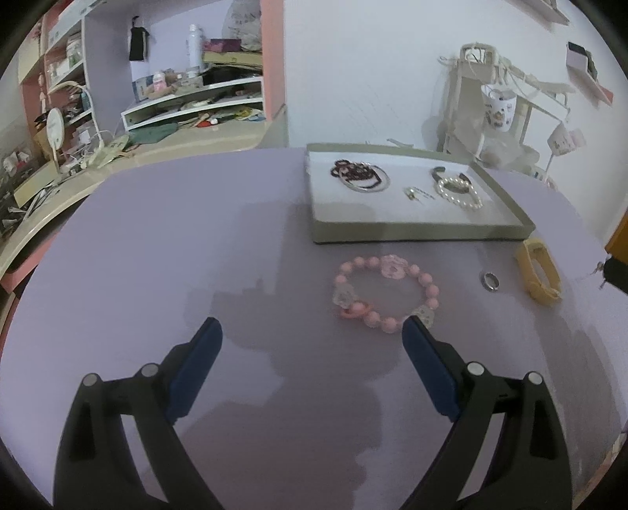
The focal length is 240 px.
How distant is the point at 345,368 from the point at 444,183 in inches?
11.48

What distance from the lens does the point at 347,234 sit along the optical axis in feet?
0.70

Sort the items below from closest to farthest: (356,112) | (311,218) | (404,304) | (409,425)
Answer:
1. (409,425)
2. (404,304)
3. (311,218)
4. (356,112)

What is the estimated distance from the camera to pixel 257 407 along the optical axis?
12.7 centimetres

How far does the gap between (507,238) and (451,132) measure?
2.066ft

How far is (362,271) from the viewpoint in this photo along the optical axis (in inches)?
7.92

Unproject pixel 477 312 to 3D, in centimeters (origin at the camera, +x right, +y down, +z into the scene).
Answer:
(14.3, 4.9, 17.1)

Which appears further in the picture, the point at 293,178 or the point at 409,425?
the point at 293,178

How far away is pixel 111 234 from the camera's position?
235mm

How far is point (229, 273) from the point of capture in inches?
7.82

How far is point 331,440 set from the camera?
0.11 meters

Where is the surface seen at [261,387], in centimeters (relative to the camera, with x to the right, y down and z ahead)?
(-3.3, 8.5, 13.6)

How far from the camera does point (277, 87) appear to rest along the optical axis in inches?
21.83

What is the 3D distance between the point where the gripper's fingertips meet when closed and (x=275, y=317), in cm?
5.1

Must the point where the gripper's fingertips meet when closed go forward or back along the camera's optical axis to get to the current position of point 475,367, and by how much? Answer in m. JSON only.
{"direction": "back", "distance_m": 0.066}

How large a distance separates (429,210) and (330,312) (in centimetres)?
18.4

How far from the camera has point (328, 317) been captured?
0.565ft

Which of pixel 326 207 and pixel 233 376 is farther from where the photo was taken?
pixel 326 207

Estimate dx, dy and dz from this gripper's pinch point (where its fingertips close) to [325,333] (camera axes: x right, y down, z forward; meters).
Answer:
(0.009, 0.020, 0.033)

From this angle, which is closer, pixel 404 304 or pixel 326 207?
pixel 404 304

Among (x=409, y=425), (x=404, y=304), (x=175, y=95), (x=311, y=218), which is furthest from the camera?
(x=175, y=95)

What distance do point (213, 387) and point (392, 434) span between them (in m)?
0.12

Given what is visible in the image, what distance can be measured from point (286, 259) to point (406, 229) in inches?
4.47

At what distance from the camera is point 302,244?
8.78 inches

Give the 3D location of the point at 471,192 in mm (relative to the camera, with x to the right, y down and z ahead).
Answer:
(241, -97, 301)

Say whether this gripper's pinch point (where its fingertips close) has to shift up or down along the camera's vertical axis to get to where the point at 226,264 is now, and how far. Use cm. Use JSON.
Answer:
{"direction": "up", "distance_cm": 2.7}

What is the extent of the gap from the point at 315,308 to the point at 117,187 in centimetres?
42.4
